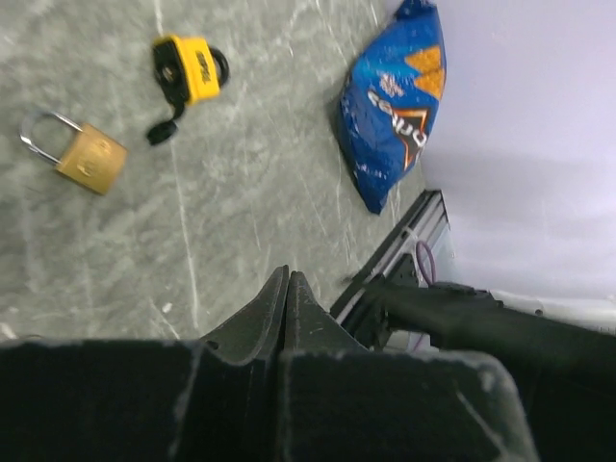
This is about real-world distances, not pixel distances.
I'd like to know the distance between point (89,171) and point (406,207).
49.1 cm
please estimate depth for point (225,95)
33.5 cm
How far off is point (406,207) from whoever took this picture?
62.3 cm
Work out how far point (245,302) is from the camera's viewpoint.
34.9 cm
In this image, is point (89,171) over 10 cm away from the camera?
yes
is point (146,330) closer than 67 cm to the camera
yes
